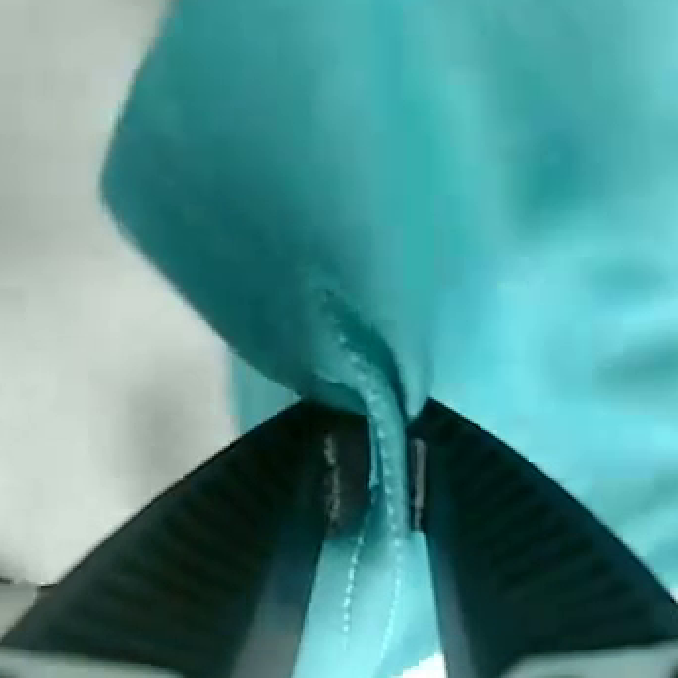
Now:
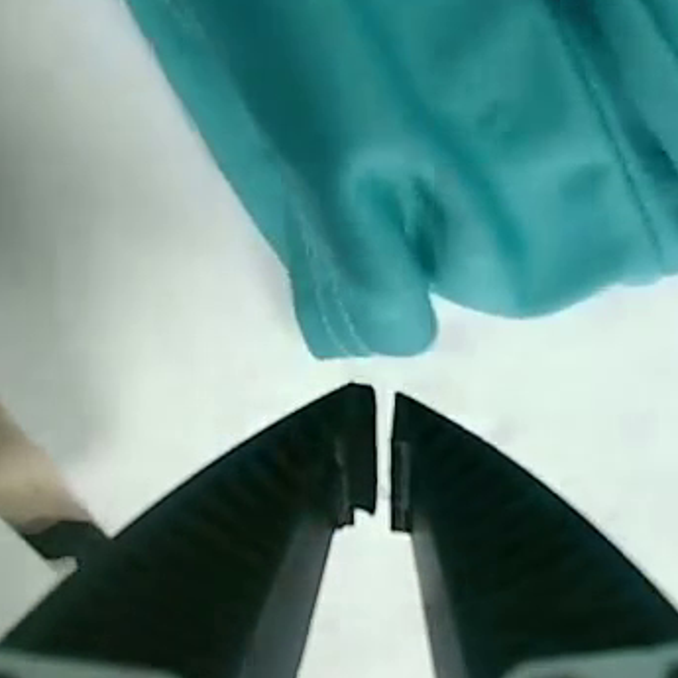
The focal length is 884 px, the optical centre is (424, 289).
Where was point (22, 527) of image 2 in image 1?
out of view
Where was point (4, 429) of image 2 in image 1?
hidden
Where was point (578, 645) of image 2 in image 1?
on the gripper
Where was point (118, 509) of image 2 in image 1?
out of view
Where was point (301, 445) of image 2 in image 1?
on the gripper
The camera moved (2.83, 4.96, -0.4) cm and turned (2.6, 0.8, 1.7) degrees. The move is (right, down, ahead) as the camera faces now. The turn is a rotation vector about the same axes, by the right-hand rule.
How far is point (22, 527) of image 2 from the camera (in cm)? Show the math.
In image 1: out of view, so can't triangulate
Depth by eye ~ 18.7 cm
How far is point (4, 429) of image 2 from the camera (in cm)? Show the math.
In image 1: hidden, so can't triangulate
Depth by eye ~ 18.0 cm
